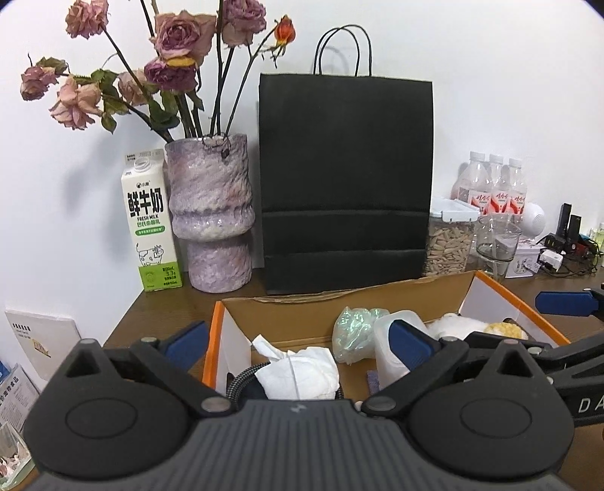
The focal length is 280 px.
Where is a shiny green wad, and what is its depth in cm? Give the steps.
Position in the image: (355, 328)
Edge pixels: (346, 364), (365, 308)
Span in the image = √((365 - 346)² + (364 - 308)²) = 59 px
Physical span ≈ 6.2 cm
Distance from the camera = focal length × physical span / span in the image = 280 × 6.2 / 59 = 29.4 cm
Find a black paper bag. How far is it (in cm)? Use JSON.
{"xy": [345, 185], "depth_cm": 38.9}
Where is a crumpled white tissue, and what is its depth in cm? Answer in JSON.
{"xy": [302, 371], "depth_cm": 17.9}
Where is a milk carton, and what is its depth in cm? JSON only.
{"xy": [150, 223], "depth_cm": 40.4}
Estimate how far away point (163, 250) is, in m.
0.425
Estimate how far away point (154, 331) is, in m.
0.342
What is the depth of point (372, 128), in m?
0.358
